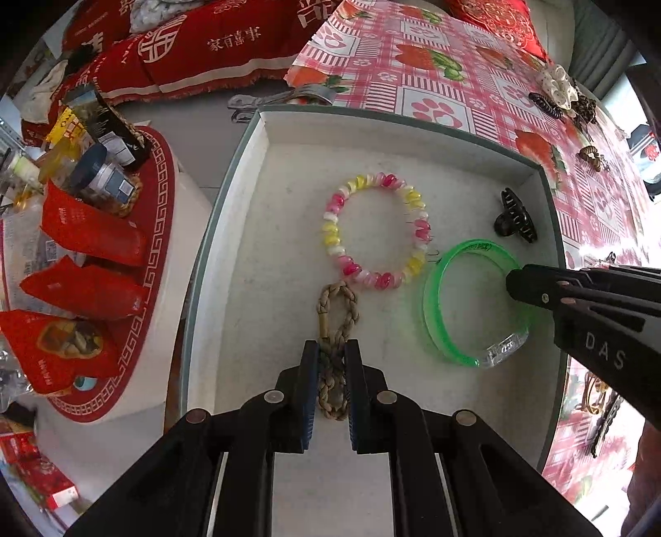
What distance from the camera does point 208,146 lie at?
78.2cm

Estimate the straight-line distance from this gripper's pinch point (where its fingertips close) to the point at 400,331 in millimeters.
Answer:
38

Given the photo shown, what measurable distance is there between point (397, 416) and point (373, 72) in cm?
28.0

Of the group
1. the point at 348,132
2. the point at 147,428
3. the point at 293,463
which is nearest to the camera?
the point at 293,463

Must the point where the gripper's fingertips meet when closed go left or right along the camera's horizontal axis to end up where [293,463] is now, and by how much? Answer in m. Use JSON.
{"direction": "left", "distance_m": 0.022}

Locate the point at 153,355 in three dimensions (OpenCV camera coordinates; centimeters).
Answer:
(-31.0, 12.6, 34.8)

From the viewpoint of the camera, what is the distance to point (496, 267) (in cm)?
14.1

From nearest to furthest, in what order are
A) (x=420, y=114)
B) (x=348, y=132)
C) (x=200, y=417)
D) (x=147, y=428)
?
(x=200, y=417) → (x=348, y=132) → (x=420, y=114) → (x=147, y=428)

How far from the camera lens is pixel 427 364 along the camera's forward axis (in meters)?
0.129

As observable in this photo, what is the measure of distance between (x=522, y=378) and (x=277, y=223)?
188mm

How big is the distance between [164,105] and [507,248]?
145.7 centimetres

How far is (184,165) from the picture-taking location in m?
0.767

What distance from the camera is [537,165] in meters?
0.128

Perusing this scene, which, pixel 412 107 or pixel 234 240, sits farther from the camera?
pixel 412 107

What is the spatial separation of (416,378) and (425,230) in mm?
85

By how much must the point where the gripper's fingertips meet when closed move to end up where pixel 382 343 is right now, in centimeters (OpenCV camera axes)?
(2.6, -0.2, 0.0)

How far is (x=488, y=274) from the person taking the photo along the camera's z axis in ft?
0.458

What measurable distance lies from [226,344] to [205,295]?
34 mm

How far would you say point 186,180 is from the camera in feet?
1.461

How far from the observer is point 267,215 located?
14.8cm

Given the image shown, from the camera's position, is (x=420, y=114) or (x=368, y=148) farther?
(x=420, y=114)

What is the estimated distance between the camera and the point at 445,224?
5.72 inches

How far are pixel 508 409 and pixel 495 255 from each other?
0.102 metres

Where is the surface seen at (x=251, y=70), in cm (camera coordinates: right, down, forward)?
(-32.0, -82.8, 70.3)

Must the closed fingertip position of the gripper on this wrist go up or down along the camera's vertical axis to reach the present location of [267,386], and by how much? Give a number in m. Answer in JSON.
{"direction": "down", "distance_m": 0.021}

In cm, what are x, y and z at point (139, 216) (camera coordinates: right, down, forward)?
(-36.4, -12.3, 36.6)

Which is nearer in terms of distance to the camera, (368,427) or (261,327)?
(368,427)
